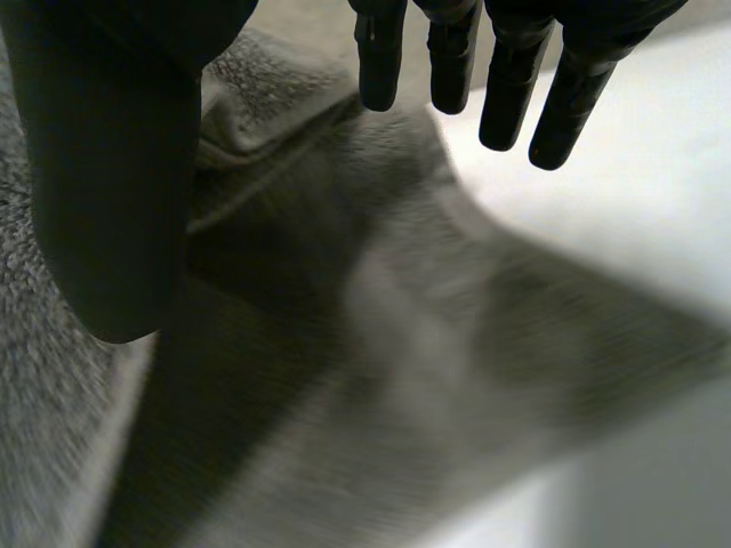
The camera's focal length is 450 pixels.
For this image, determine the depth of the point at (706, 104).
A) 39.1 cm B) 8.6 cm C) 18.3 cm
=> A
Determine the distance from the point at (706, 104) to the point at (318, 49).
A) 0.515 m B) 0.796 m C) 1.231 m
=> A
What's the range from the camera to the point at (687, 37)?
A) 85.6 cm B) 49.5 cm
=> B
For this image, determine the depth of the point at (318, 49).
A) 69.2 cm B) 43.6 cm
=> A
